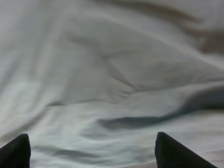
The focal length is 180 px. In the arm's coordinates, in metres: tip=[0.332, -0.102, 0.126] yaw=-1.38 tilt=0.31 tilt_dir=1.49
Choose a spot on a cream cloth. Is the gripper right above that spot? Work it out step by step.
Cream cloth: pixel (82, 65)
Spot straight below the gripper: (125, 73)
Gap right in the image ≈ -0.056 m
Gap up in the image ≈ 0.005 m
Image right, in the arm's axes = (cos(yaw), sin(yaw)) = (cos(-1.38), sin(-1.38)) = (0.190, -0.982)
Image up, in the arm's axes = (-sin(yaw), cos(yaw)) = (0.982, 0.190)
Move = gap right × image right + gap up × image up = -0.056 × (0.190, -0.982) + 0.005 × (0.982, 0.190) = (-0.006, 0.056) m
New position = tip + move = (0.332, -0.102) + (-0.006, 0.056) = (0.326, -0.046) m
Distance to move = √((-0.006)² + 0.056²) = 0.056 m
Lined up (within 0.02 m)? 0.056 ≥ 0.02, so no
